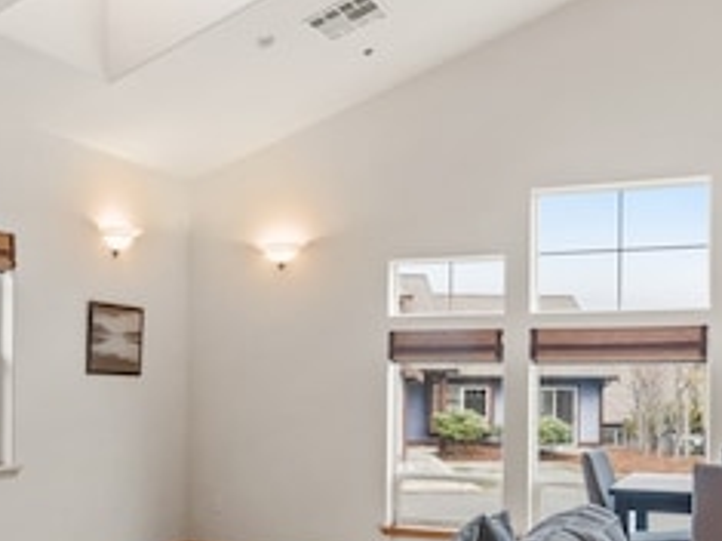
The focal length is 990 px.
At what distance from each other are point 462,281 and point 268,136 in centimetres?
173

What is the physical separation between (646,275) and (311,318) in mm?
2275

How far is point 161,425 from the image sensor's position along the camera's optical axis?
7.10 metres

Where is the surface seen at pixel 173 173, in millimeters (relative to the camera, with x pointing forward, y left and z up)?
(7330, 1385, 695)

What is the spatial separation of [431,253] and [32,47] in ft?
9.79

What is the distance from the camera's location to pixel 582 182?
21.6ft

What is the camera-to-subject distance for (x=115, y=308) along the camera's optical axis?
6.58 metres

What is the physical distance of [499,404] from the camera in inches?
263

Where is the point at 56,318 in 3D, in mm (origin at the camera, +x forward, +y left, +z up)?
(6069, 1895, -301)

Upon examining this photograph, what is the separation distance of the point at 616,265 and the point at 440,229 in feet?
3.84

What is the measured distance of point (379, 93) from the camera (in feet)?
23.3

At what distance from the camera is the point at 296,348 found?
7136 millimetres

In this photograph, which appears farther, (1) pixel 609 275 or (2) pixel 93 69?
(1) pixel 609 275

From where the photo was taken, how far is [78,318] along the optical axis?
246 inches

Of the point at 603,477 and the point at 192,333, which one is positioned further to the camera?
the point at 192,333

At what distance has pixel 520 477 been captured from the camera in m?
6.50

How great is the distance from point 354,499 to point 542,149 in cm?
268

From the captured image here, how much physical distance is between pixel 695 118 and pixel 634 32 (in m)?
0.68

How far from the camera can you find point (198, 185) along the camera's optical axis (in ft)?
24.8

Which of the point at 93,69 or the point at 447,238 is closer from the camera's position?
the point at 93,69

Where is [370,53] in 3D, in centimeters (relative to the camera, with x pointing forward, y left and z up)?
(643, -4, 134)
